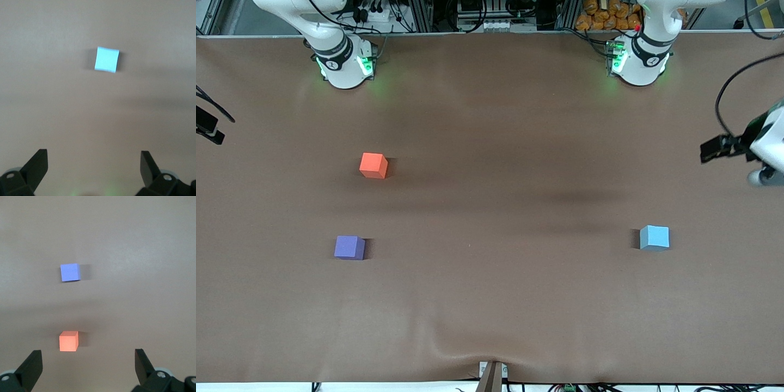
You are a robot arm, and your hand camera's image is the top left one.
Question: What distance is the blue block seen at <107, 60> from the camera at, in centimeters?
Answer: 43.6 cm

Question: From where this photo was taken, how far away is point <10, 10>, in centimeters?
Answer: 47.3 cm

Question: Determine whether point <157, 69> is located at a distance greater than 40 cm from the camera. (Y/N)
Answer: Y

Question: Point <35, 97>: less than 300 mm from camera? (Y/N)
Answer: N

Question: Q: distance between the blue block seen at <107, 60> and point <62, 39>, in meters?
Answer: 0.160 m

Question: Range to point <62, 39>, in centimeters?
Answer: 48.4 cm

